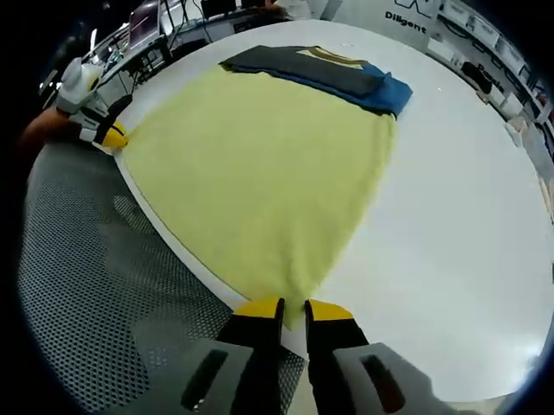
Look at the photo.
The distance from the camera to the spot at (183, 254) is 133 millimeters.
The spot at (290, 149) lies at roughly 166 millimeters from the camera.
The depth at the spot at (370, 79) is 212 millimeters.
Between the spot at (222, 107) and the spot at (219, 296), the one closer to the camera is the spot at (219, 296).
The estimated depth of the spot at (170, 313) from the camera is 110 millimeters.
The straight-line distance between the spot at (370, 79) and the spot at (290, 149) is 211 millimeters.
The range from the camera to the spot at (387, 201) is 142 millimeters.
The straight-line distance between the spot at (387, 201) and the spot at (183, 254) is 180 millimeters.
